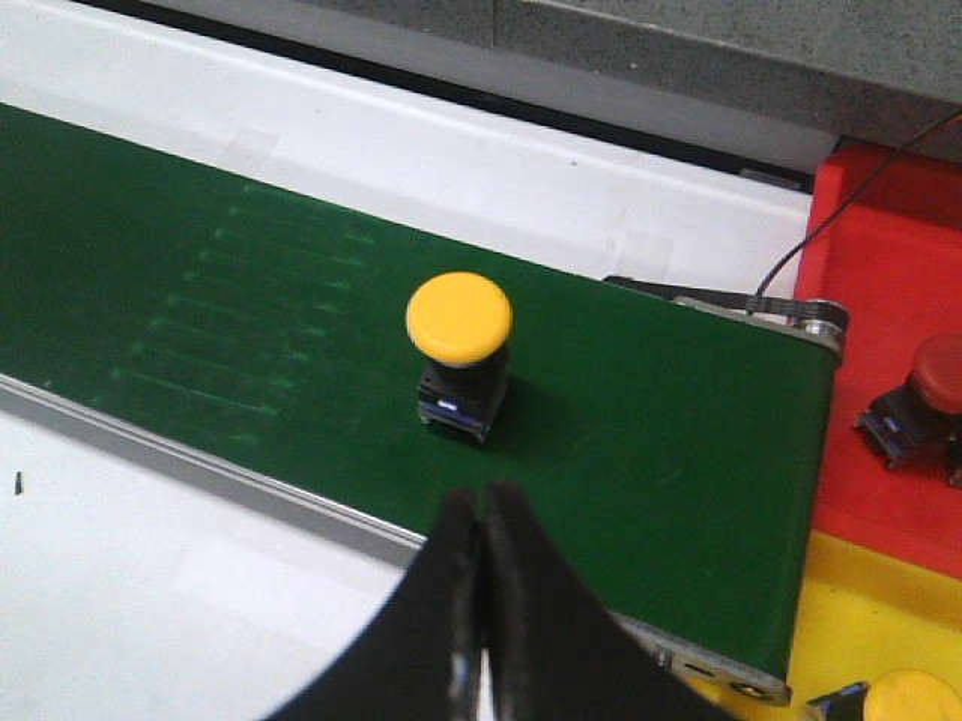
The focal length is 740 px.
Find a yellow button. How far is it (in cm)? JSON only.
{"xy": [459, 314], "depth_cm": 26.4}
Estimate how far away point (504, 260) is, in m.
0.37
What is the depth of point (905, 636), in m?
0.34
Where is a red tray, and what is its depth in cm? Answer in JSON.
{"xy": [887, 262], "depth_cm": 44.4}
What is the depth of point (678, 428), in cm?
32.0
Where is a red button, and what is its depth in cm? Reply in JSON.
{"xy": [937, 367], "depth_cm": 32.4}
